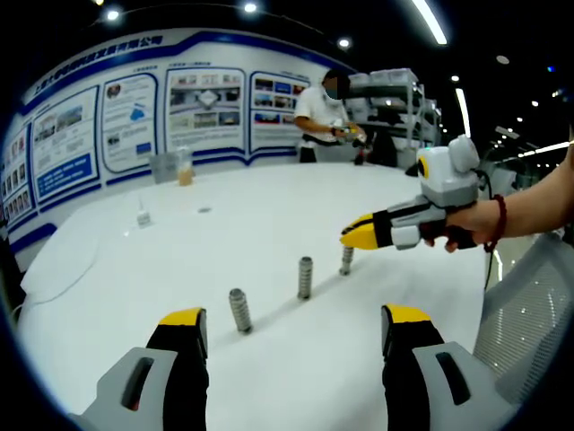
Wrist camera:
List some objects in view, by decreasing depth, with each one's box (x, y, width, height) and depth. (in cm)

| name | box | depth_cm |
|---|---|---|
| metal storage shelf | [346, 81, 93, 66] | 191.3 |
| small white bottle | [136, 197, 16, 31] | 35.7 |
| metal spring | [339, 246, 15, 30] | 24.9 |
| metal spring | [298, 257, 15, 43] | 19.4 |
| metal spring | [230, 288, 22, 45] | 14.8 |

